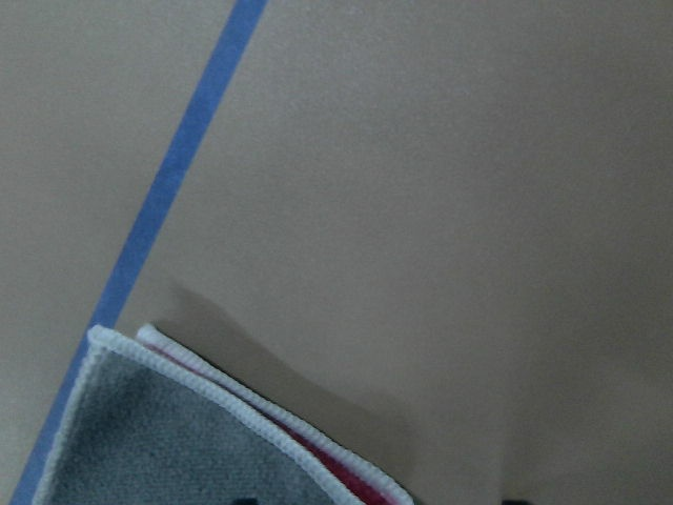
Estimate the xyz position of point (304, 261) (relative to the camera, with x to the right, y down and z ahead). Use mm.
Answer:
(-11, 3, 158)

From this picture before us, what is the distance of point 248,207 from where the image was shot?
0.161 m

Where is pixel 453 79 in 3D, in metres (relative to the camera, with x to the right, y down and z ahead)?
(0.034, -0.050, 0.140)

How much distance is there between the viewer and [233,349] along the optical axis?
0.549 feet

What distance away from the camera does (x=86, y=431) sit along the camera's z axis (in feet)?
0.559

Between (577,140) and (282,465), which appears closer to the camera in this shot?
(577,140)

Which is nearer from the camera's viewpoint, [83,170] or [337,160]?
[337,160]

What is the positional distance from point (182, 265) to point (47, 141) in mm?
72

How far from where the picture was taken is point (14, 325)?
7.63 inches

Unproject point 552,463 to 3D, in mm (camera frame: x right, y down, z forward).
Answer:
(63, 62, 142)

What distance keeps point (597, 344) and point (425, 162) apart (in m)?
0.071

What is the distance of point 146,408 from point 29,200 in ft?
0.303

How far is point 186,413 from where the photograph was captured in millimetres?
167

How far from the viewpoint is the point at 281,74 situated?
154 millimetres

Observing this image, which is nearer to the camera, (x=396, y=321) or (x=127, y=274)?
(x=396, y=321)

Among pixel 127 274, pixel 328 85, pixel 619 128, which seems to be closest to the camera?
pixel 619 128

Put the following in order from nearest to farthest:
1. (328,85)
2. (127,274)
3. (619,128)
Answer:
1. (619,128)
2. (328,85)
3. (127,274)

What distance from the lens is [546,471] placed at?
143mm

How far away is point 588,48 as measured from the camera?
130 millimetres

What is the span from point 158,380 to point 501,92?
0.143 metres

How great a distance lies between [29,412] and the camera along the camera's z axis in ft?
0.641

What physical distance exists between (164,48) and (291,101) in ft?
0.165

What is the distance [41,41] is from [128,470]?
0.159m
